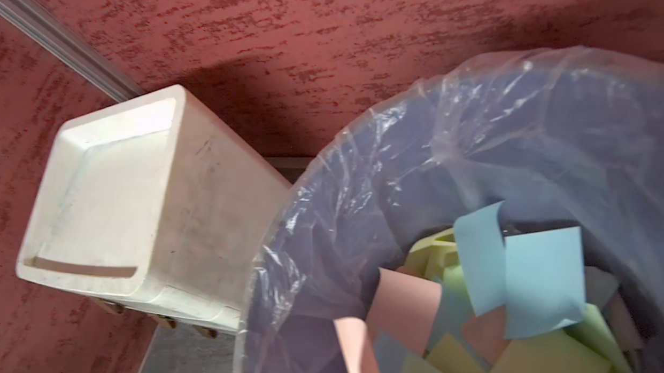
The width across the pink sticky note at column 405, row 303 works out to 4.7 cm.
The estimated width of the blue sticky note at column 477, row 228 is 3.3 cm.
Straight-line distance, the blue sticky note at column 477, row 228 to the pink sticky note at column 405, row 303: 7.5 cm.
